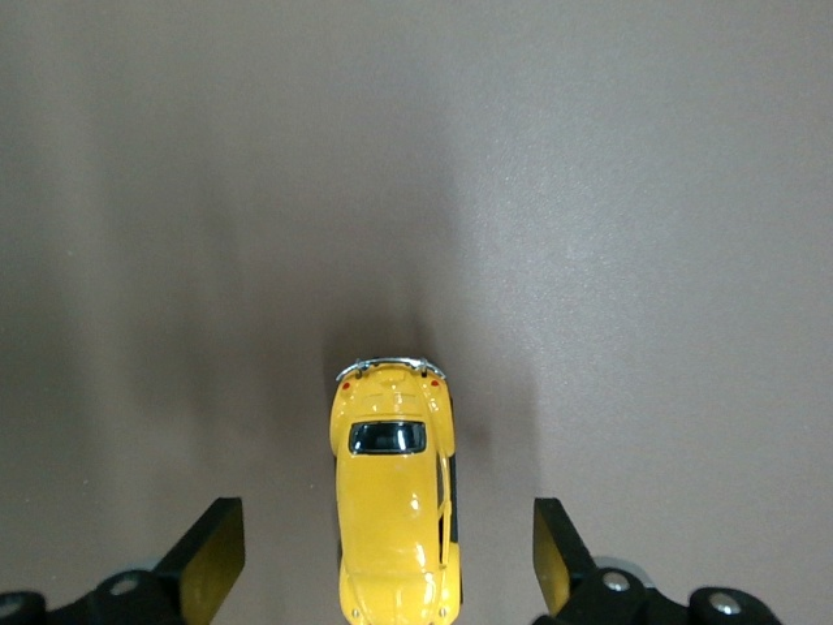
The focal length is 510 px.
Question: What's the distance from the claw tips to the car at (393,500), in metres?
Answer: 0.004 meters

